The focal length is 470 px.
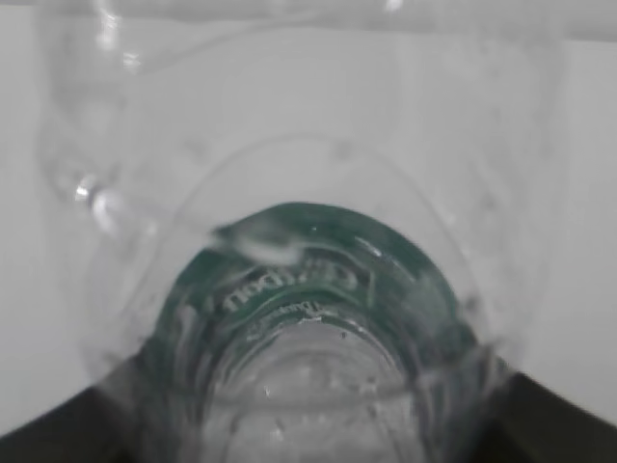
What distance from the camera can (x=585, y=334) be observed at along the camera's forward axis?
187 millimetres

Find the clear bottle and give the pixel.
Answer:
(308, 318)

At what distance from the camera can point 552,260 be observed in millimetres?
203
